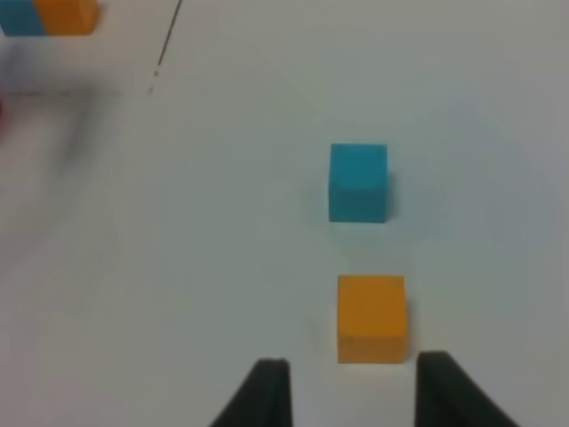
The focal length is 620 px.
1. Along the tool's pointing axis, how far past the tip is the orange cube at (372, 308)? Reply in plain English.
8.2in or so.
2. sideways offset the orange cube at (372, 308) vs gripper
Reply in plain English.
It comes to 1.2in to the right.
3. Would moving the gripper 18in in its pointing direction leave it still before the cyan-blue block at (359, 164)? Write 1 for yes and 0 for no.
0
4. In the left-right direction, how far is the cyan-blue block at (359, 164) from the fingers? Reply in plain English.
Estimate: 1.1in to the right.
